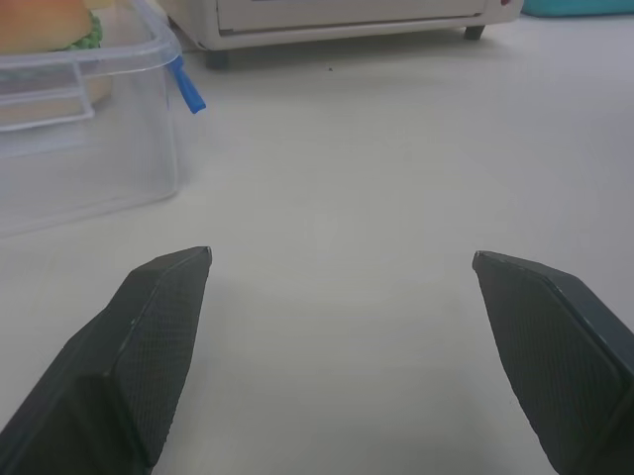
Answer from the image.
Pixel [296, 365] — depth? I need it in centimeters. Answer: Pixel [296, 365] sits about 10.4 cm away.
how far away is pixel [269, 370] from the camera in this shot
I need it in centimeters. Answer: Somewhere near 10.2 cm.
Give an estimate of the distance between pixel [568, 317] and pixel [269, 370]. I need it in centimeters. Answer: About 6.9 cm, straight-line.
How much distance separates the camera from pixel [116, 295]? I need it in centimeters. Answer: It's about 6.8 cm away.
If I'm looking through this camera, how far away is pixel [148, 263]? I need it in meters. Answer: 0.080 m.
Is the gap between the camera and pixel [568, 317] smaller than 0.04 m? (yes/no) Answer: no
